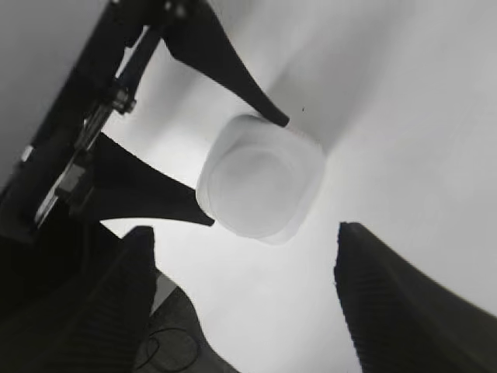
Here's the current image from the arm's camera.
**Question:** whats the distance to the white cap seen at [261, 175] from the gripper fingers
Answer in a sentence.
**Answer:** The gap between the jaw tips and the white cap seen at [261, 175] is about 4.7 cm.

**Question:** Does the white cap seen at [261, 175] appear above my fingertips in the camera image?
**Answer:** Yes.

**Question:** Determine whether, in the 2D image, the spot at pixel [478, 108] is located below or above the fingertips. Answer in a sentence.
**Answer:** In the 2D image, the spot at pixel [478, 108] is above the fingertips.

